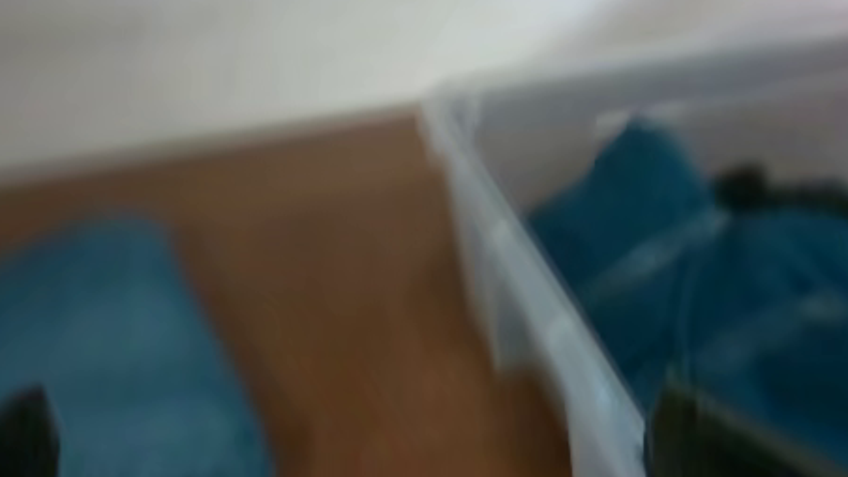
the container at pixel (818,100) separation from fingertips: 38.6 cm
the blue cloth at pixel (74,318) separation from fingertips: 28.7 cm
